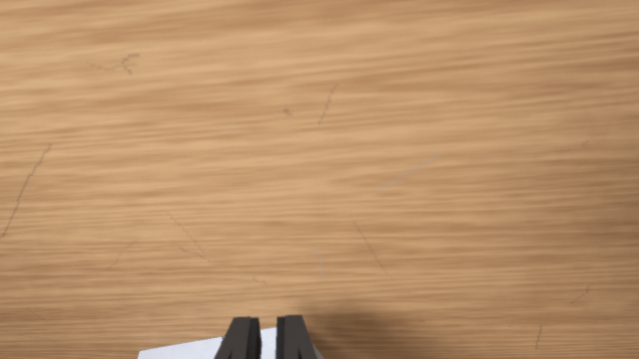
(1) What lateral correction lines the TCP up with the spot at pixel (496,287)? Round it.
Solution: It comes to 0.07 m right.
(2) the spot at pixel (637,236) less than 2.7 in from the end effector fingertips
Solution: Nope
